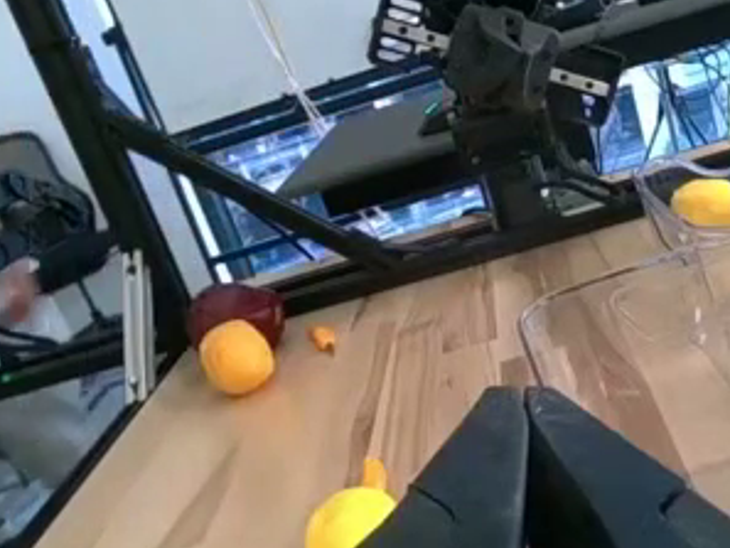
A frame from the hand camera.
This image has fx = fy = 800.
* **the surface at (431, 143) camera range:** 106.9 cm.
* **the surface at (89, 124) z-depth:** 73.4 cm.
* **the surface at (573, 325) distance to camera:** 56.6 cm.
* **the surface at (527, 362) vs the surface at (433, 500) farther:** The surface at (527, 362).
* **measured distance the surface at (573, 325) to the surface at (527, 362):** 5.4 cm.
